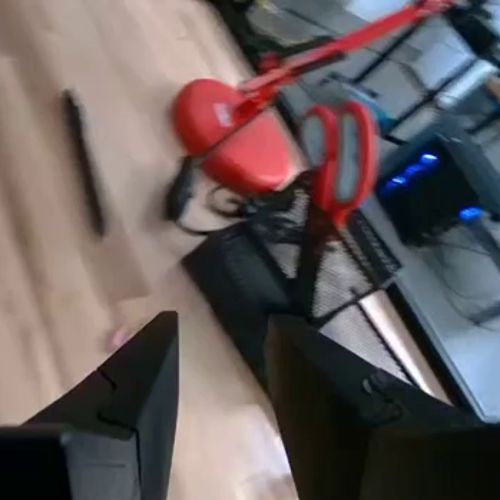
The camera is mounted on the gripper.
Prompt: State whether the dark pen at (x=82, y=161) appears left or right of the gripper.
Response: Left.

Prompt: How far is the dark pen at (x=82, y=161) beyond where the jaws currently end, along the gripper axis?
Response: Approx. 27 cm.

